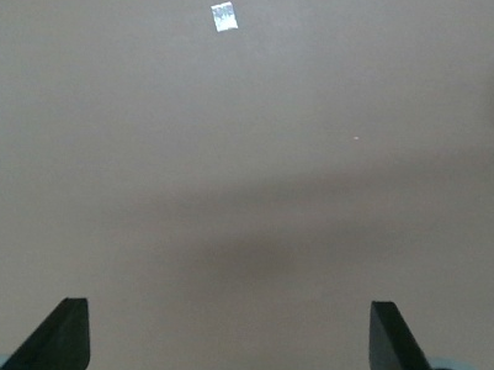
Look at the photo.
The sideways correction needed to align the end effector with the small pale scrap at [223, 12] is 3.4 centimetres left.
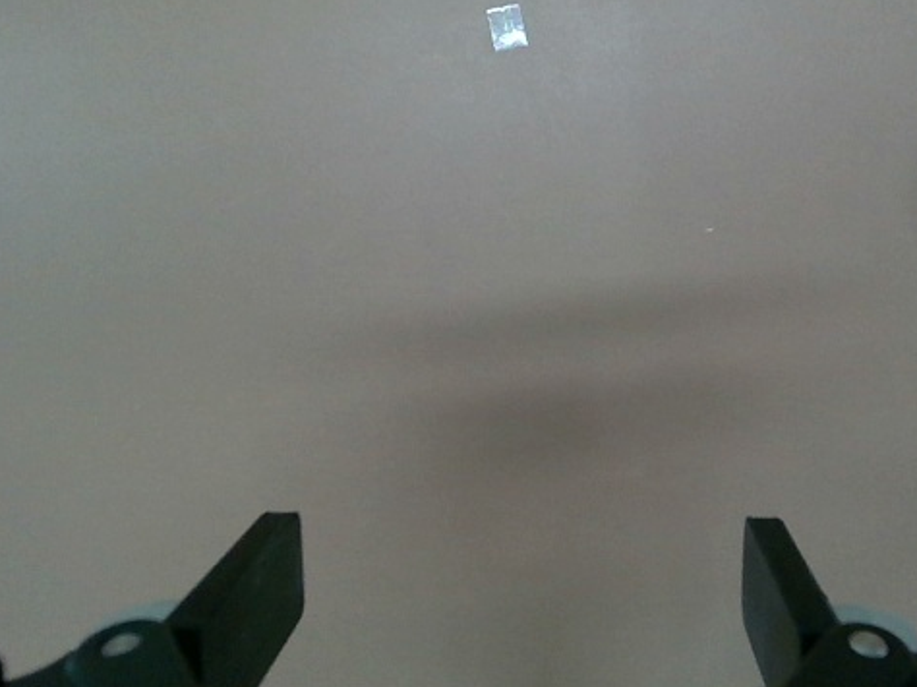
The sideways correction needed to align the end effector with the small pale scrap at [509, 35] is 3.6 centimetres left.
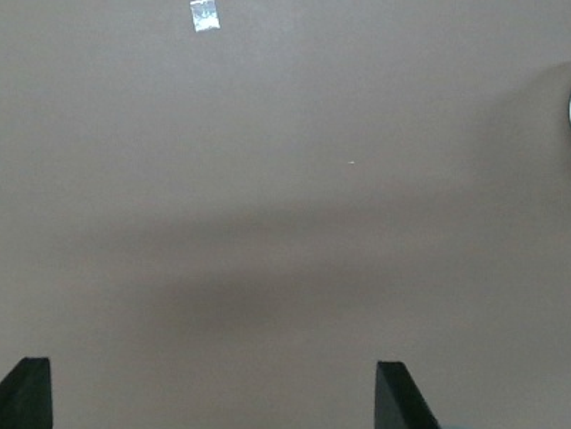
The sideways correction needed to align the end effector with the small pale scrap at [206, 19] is 3.3 centimetres left.
